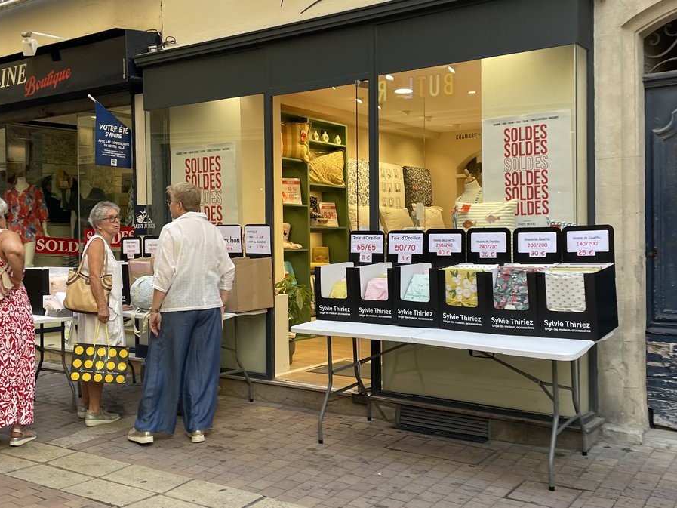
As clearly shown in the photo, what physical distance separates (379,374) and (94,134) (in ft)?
14.7

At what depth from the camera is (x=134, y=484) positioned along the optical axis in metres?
4.68

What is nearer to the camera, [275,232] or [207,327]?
[207,327]

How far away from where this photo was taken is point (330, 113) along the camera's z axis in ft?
24.3

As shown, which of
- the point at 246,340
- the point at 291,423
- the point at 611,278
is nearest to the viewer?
the point at 611,278

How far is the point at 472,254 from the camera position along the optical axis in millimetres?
5671

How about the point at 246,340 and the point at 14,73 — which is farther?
the point at 14,73

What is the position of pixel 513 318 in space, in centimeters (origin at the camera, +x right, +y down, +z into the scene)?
(116, 43, 500)

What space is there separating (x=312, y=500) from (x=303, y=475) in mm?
469

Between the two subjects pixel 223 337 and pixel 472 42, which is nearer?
pixel 472 42

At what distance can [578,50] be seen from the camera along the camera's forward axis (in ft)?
17.8

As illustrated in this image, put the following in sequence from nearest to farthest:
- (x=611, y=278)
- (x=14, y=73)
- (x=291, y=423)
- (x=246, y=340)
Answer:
(x=611, y=278)
(x=291, y=423)
(x=246, y=340)
(x=14, y=73)

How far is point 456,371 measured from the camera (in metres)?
5.91

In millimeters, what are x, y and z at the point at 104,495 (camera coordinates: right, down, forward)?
(-1427, 1473, 4508)

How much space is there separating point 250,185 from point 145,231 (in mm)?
1558

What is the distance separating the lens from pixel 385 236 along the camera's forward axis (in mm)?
6340

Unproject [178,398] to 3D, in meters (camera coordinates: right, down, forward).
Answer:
(-1.24, 1.12, 5.74)

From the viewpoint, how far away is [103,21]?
859 centimetres

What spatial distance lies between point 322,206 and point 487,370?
3412mm

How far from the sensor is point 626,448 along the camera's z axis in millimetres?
5291

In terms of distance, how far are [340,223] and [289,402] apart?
2.46m

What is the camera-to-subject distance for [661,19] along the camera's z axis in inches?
209

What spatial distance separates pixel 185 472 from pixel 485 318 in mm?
2260
